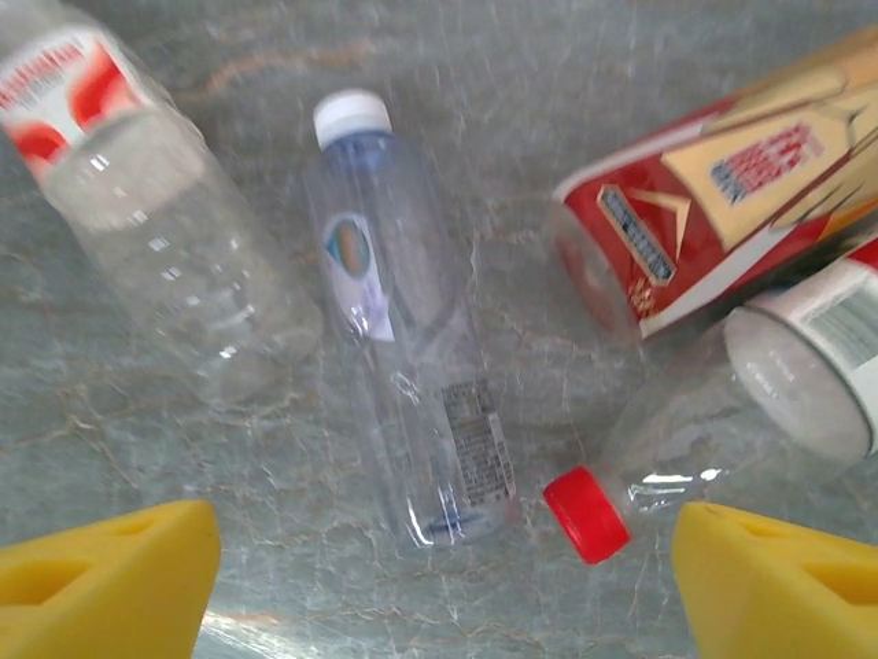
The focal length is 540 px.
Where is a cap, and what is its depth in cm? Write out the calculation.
Pixel: (590, 521)
Endpoints: (564, 531), (609, 500)
Span in pixels = √((609 − 564)² + (531 − 500)²) = 55 px
Real span ≈ 1.9 cm
Depth = focal length × real span / span in pixels = 540 × 1.9 / 55 = 18.7 cm
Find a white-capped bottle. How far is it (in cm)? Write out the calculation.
Pixel: (124, 165)
Endpoints: (75, 235), (203, 143)
Span in pixels = √((203 − 75)² + (235 − 143)²) = 158 px
Real span ≈ 6.2 cm
Depth = focal length × real span / span in pixels = 540 × 6.2 / 158 = 21.2 cm
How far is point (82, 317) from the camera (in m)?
0.258
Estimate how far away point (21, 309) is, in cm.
26.1
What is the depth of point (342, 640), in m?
0.227
